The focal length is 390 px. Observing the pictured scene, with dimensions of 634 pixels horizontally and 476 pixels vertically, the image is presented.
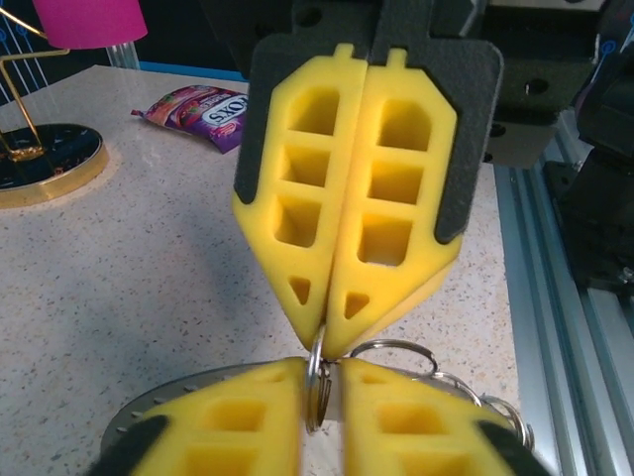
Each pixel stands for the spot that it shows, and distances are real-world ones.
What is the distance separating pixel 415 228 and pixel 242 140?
0.043 metres

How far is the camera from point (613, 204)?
33.9 centimetres

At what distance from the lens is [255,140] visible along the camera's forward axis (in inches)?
3.39

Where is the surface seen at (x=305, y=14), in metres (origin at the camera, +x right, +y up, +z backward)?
(-0.003, 0.052, -0.090)

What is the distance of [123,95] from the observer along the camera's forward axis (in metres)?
0.606

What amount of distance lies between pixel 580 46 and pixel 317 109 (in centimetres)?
6.9

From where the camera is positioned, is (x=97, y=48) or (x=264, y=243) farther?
(x=97, y=48)

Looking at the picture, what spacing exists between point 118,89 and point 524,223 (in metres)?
0.630

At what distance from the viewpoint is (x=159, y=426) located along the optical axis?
6.2 cm

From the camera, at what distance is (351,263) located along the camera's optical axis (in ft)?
0.266

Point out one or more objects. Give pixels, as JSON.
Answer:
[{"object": "keyring", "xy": [315, 381]}]

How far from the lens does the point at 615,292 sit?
12.25 inches

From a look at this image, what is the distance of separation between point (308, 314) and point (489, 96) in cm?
5.8

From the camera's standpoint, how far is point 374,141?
0.080 meters

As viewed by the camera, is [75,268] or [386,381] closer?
[386,381]

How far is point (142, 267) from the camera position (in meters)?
0.325

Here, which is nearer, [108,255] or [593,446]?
[593,446]

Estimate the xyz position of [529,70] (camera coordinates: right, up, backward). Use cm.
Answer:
(5.5, 4.3, -9.9)
